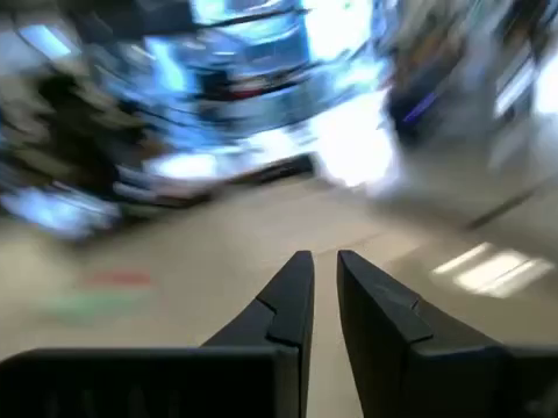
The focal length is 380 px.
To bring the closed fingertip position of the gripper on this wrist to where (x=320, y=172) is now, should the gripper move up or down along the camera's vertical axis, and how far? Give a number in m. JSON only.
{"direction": "up", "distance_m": 0.092}

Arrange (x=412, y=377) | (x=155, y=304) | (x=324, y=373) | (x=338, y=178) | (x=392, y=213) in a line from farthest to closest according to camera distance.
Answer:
(x=338, y=178), (x=392, y=213), (x=155, y=304), (x=324, y=373), (x=412, y=377)

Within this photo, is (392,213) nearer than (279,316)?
No

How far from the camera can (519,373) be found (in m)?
0.04

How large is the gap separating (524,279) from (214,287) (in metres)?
0.33

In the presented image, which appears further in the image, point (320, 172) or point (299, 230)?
point (320, 172)

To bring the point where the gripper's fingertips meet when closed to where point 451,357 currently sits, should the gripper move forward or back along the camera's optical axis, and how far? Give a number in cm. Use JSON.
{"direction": "back", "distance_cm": 5.7}

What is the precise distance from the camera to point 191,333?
393 millimetres

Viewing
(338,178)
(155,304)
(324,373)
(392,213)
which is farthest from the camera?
(338,178)

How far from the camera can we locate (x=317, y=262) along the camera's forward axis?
0.45m

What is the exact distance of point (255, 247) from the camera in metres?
0.54

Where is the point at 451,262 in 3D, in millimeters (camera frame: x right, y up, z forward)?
(181, -56, 388)

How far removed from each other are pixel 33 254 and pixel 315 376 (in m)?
0.59

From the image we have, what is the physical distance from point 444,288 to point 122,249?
53.3 centimetres

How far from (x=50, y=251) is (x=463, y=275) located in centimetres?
67.4

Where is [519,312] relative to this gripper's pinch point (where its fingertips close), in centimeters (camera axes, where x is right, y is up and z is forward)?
(18.0, -6.7, 19.0)

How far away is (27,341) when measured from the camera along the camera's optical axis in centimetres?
46.9

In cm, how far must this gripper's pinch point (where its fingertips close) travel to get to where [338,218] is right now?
44.5

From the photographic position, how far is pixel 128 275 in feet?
1.86

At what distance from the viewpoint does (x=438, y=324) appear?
0.214 feet

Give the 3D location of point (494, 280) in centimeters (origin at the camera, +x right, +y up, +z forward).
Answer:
(20.3, -6.7, 34.7)

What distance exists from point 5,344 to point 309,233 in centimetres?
40.5

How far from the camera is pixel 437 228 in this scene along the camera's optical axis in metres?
0.46

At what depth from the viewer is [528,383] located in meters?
0.04

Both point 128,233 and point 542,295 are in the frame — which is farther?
point 128,233

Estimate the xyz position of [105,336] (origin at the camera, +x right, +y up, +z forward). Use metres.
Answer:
(-0.194, -0.143, 0.433)

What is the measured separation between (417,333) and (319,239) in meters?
0.45
